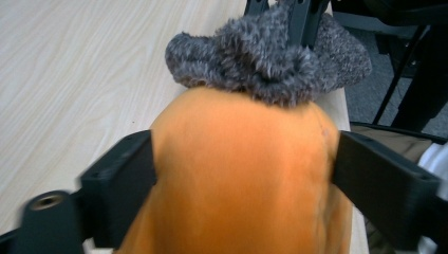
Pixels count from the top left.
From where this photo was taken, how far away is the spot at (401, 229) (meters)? The camera is 0.066 meters from the spot at (401, 229).
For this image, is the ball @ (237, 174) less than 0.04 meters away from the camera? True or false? False.
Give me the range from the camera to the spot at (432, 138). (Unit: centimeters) The depth is 36.1 centimeters.
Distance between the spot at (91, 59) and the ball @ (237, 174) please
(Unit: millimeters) It comes to 274 millimeters.
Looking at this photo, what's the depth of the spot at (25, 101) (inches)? I'd estimate 9.7 inches.
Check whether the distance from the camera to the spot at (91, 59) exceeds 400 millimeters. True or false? False.
